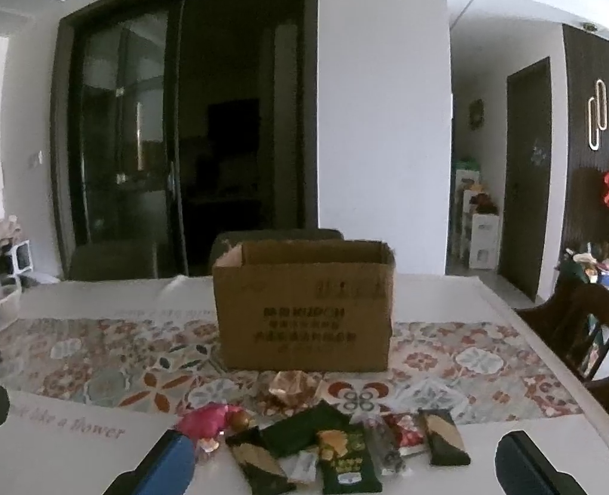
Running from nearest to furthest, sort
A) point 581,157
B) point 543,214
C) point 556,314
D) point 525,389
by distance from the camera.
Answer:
point 525,389 < point 556,314 < point 581,157 < point 543,214

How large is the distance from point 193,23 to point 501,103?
3075mm

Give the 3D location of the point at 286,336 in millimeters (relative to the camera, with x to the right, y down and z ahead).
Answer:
(-23, 114, 465)

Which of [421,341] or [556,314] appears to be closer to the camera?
[421,341]

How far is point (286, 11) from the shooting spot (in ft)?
5.448

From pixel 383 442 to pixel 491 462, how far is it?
0.372ft

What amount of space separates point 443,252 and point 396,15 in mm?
1172

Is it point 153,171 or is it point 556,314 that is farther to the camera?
point 153,171

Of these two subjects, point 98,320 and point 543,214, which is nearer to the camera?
point 98,320

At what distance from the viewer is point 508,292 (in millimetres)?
2894

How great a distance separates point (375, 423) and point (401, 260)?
1.394m

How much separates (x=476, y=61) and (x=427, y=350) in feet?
13.108

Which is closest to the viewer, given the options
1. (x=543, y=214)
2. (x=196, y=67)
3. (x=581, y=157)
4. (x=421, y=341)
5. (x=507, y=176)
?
(x=421, y=341)

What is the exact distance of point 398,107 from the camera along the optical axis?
153.5 cm

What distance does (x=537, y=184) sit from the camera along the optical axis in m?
2.686

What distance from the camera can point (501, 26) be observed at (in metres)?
2.353

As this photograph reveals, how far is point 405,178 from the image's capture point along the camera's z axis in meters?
1.597

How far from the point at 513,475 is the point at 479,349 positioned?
49.3 cm

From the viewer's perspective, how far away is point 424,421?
34.1 cm

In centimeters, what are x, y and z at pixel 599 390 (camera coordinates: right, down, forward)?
(46.8, 20.4, 41.3)

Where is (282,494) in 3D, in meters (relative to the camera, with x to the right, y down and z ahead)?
(-0.025, 0.212, 0.269)

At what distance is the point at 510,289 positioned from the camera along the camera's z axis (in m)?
2.968

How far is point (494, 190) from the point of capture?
3588 millimetres
